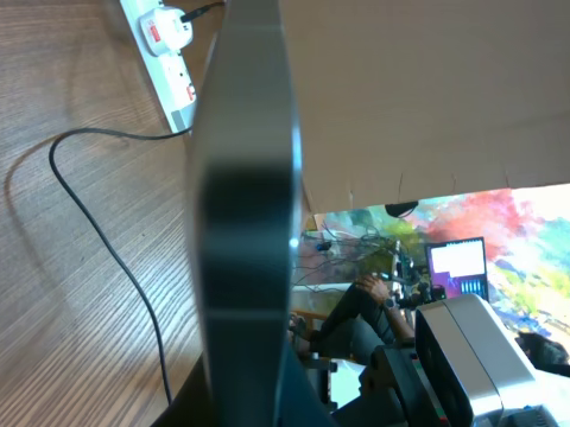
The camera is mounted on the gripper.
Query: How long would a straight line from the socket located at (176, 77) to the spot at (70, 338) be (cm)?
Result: approx. 33.9 cm
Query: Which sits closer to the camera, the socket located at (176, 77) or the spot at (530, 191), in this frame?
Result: the socket located at (176, 77)
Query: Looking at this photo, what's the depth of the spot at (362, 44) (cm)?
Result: approx. 74.9 cm
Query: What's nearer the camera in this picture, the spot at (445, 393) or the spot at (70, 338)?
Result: the spot at (445, 393)
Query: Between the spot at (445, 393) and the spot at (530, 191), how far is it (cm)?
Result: approx. 236.3 cm
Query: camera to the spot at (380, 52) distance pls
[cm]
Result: approx. 74.8 cm
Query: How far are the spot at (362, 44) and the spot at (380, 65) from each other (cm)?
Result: approx. 5.3 cm
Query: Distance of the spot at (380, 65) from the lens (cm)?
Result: approx. 76.1 cm
